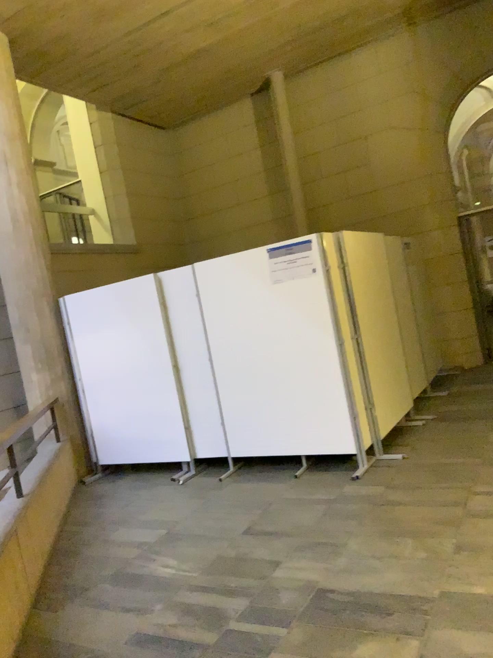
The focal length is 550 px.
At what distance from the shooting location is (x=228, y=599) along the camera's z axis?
2.82 metres

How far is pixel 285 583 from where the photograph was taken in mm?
2855

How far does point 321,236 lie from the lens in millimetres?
4508

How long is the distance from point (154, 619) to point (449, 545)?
160cm

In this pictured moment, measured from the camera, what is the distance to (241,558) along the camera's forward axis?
324 cm

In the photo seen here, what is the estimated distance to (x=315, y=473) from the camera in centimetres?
450

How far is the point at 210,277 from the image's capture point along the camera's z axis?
4.86m

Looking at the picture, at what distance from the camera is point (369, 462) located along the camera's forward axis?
4469 mm

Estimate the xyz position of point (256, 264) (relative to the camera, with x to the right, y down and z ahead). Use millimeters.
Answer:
(97, -482, 4637)

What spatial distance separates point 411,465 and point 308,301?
1510 millimetres

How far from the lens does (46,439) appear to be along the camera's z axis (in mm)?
4492

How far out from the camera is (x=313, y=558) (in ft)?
10.1

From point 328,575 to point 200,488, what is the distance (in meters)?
1.98

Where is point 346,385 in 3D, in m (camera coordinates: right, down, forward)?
(0.81, 0.51, 4.41)

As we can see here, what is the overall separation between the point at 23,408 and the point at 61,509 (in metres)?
0.92

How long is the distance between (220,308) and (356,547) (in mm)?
2380

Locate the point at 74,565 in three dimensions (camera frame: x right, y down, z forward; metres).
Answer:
(-1.11, 1.58, 3.56)

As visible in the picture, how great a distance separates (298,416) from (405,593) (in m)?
2.13
